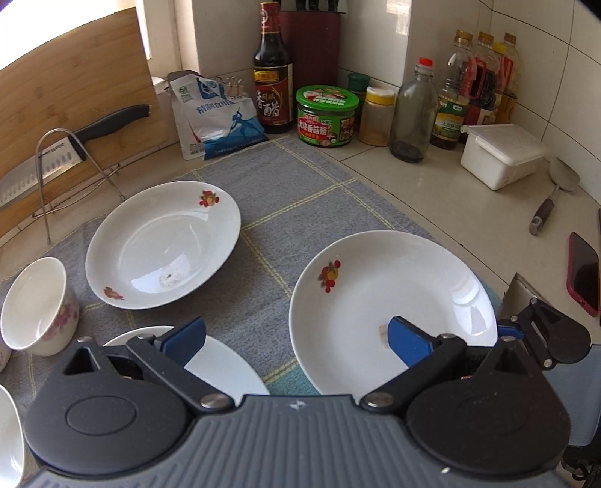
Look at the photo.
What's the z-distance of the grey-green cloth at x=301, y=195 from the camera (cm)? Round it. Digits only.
35
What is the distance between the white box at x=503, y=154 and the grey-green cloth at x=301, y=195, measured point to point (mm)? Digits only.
319
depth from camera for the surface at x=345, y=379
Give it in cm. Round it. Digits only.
19
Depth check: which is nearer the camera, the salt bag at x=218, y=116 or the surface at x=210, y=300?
surface at x=210, y=300
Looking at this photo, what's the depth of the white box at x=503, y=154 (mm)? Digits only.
320
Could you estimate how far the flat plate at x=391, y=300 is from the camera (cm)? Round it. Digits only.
25
